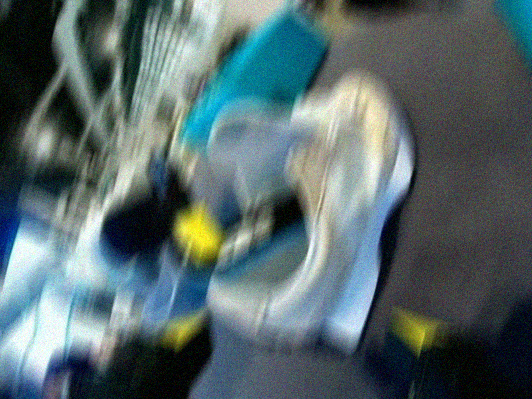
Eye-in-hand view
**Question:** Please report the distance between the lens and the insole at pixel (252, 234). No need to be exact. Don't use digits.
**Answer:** one hundred seventy-one millimetres

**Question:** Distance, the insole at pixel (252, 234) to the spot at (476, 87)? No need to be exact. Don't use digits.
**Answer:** two hundred eighty-one millimetres

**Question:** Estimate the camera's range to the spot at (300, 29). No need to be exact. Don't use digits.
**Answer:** four hundred fifty-three millimetres

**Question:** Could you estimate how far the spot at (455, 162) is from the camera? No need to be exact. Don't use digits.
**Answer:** one hundred sixty-nine millimetres

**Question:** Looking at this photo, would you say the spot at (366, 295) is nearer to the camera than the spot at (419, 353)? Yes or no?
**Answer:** no

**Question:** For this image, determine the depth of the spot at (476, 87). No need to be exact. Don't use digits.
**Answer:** one hundred seventy-one millimetres

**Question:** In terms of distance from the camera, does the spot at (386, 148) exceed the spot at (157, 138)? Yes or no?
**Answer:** no

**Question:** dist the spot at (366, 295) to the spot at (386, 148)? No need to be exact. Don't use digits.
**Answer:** one hundred twenty-eight millimetres

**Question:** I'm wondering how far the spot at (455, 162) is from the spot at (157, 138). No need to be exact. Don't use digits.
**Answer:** seven thousand three hundred seventy-eight millimetres

